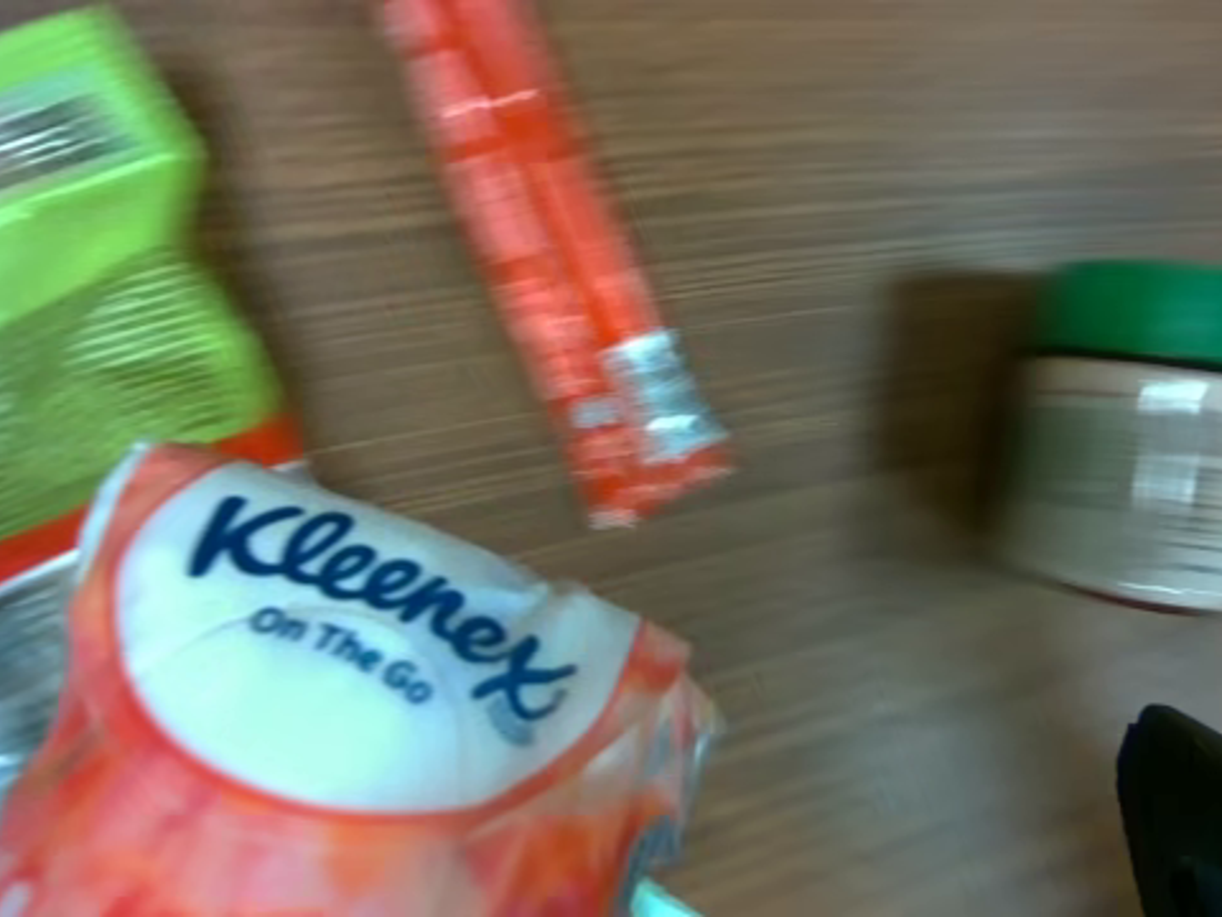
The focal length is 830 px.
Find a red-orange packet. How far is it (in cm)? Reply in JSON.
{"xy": [645, 436], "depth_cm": 20.1}
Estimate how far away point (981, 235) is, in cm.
23.1
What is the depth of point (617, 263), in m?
0.187
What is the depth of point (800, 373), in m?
0.220
